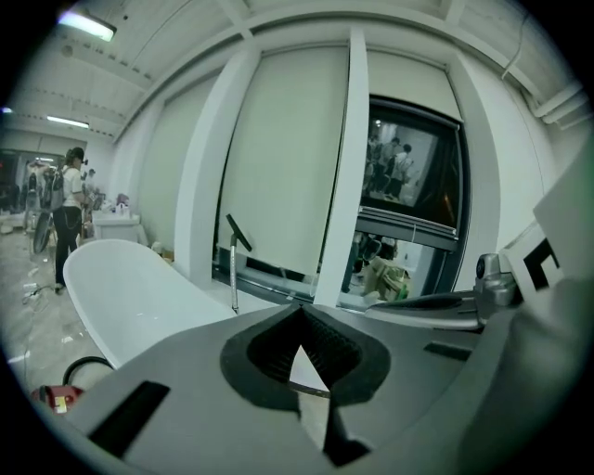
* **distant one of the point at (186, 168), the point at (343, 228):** the point at (186, 168)
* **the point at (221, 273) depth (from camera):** 109.9cm
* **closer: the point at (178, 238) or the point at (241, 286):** the point at (178, 238)
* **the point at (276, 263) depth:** 83.2cm
